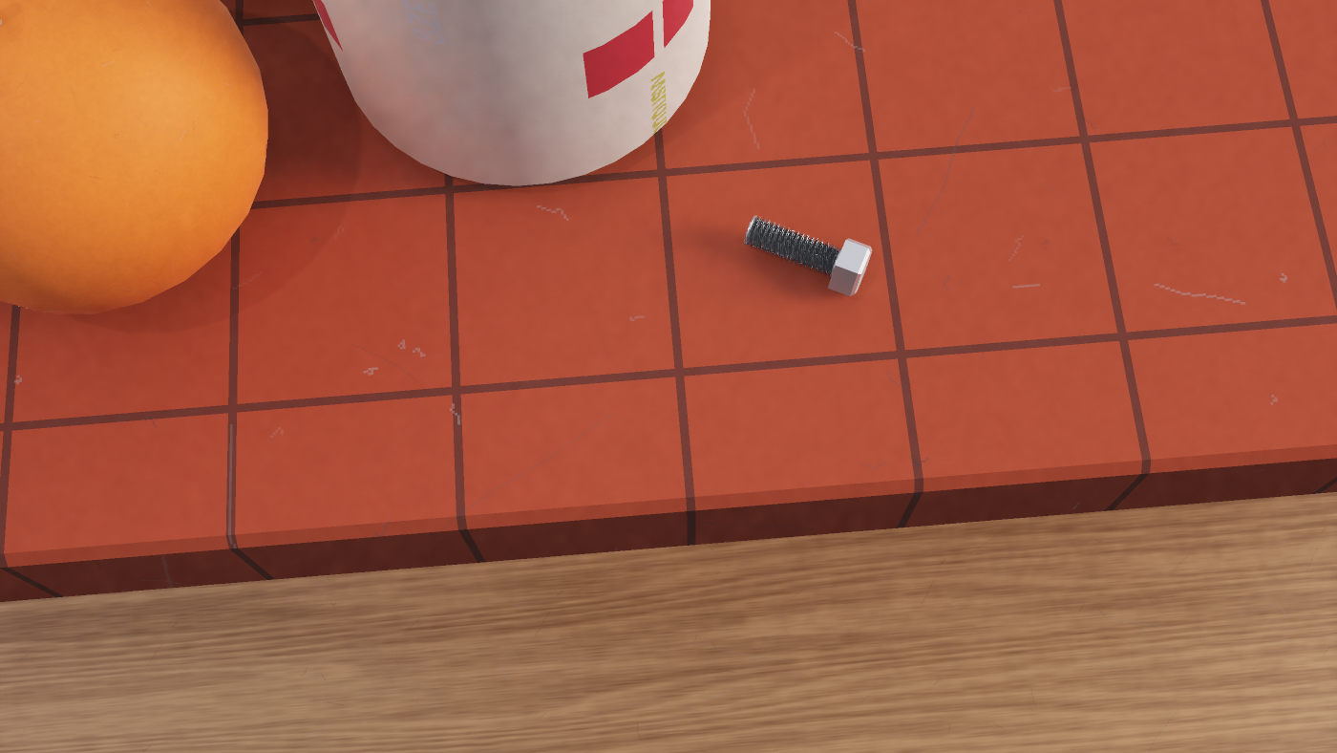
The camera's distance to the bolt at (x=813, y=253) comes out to 11 inches.
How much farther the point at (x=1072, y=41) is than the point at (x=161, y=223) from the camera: 2 inches.
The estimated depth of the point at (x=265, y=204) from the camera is 12 inches.
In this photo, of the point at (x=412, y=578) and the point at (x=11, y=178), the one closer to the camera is the point at (x=11, y=178).
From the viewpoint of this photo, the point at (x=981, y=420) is 11 inches away.
